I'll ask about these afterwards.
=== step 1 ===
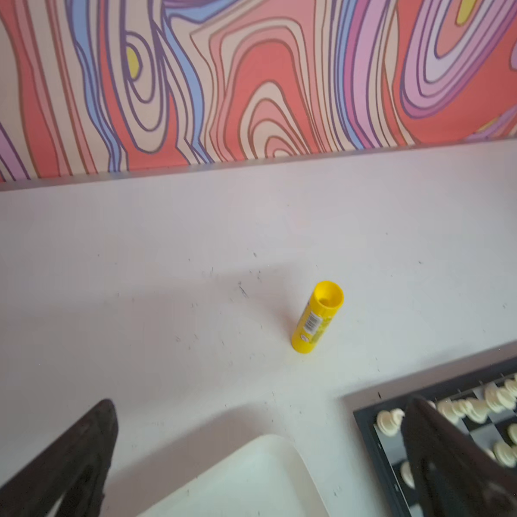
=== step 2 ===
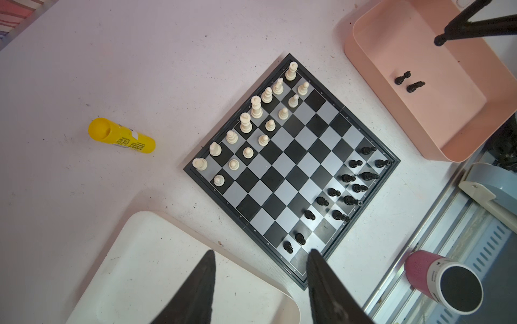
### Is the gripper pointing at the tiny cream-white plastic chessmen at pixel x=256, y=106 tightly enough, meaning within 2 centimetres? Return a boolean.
False

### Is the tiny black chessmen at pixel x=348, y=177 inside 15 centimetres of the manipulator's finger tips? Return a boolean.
False

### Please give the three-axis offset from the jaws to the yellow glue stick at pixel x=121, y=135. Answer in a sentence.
It needs 16.4 centimetres left, 1.4 centimetres up and 14.7 centimetres forward.

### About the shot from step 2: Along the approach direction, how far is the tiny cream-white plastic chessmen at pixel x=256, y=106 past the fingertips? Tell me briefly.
The tiny cream-white plastic chessmen at pixel x=256, y=106: 20.4 centimetres.

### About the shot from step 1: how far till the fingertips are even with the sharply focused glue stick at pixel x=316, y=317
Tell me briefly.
Approximately 13.1 centimetres.

